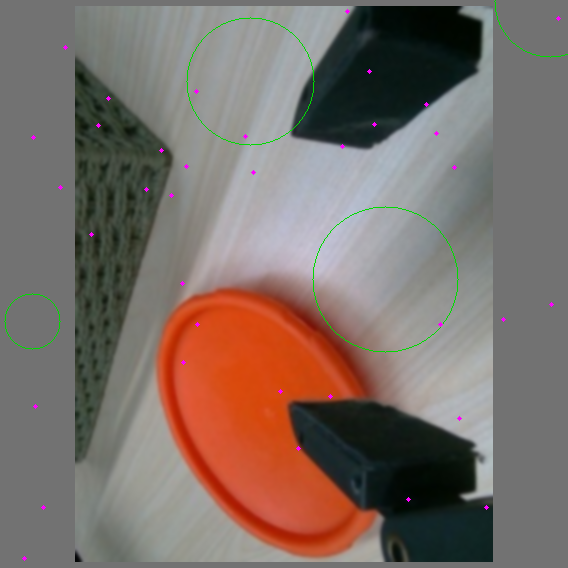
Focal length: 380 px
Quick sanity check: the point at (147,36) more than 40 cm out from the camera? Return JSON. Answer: {"answer": false}
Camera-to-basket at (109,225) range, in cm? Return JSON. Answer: {"answer_cm": 21.5}
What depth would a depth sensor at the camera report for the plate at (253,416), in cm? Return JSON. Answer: {"answer_cm": 21.4}
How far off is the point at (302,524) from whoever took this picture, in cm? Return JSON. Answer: {"answer_cm": 19.6}
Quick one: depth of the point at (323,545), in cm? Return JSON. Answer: {"answer_cm": 17.9}
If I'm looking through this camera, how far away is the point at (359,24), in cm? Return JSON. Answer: {"answer_cm": 6.7}
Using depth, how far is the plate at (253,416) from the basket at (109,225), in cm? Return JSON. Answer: {"answer_cm": 13.6}
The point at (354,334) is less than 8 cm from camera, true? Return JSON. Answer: {"answer": false}
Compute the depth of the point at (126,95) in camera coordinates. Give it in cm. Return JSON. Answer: {"answer_cm": 22.7}
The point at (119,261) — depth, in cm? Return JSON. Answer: {"answer_cm": 24.1}
